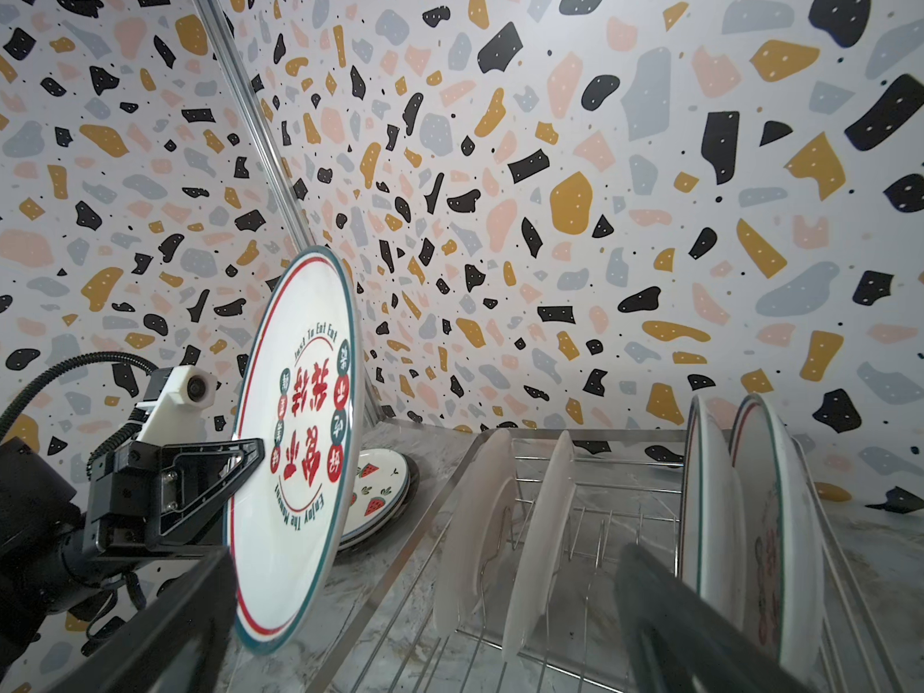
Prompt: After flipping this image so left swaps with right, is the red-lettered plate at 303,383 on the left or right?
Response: right

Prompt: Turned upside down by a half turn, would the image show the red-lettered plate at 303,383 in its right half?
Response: yes

